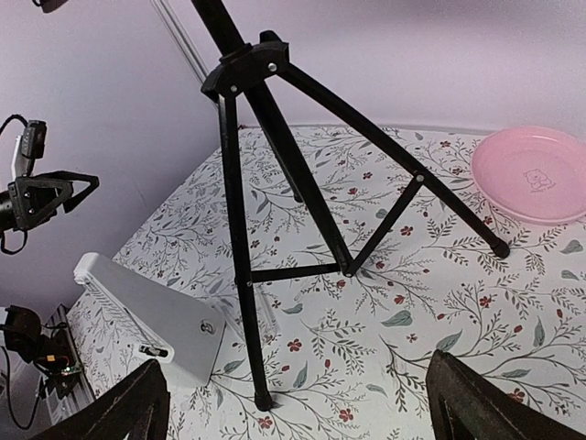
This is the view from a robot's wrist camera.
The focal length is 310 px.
Q: Under 20 centimeters from my fingertips to the pink round plate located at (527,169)? Return JSON.
A: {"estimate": false}
